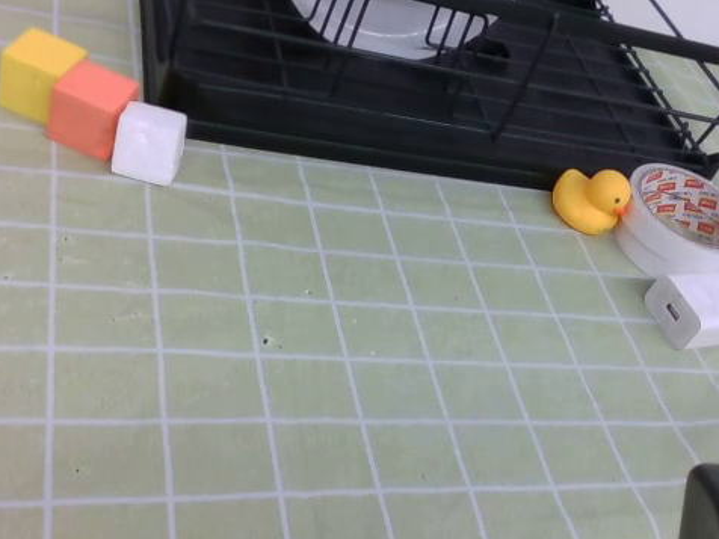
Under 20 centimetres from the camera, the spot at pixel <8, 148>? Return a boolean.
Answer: false
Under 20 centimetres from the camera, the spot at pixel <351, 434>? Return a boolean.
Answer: false
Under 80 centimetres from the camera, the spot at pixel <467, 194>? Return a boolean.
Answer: true
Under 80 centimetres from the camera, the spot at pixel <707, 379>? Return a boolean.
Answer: true
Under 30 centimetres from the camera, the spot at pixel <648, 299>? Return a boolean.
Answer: false
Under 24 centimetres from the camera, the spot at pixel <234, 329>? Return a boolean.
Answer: false
